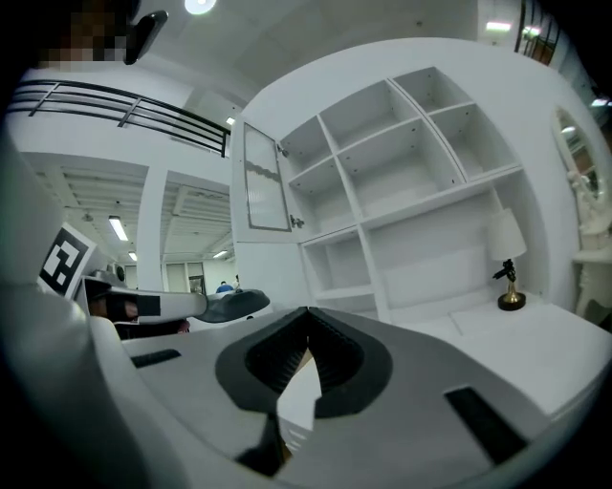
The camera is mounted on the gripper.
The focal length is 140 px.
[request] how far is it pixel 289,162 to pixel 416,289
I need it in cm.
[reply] 97.7
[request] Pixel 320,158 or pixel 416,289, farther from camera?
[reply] pixel 320,158
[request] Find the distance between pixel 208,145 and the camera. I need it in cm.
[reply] 179.0
